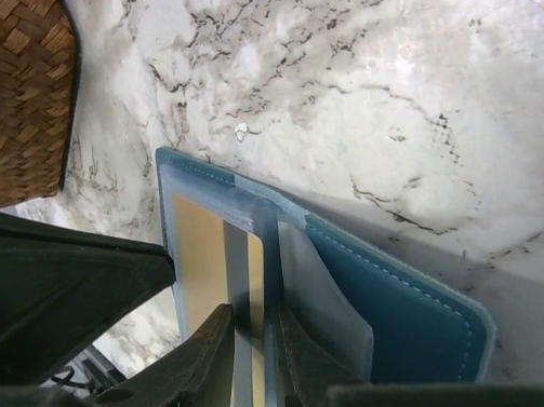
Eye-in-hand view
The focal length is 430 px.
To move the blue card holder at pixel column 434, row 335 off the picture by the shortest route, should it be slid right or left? right
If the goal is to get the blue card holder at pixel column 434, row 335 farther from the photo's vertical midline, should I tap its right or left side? left
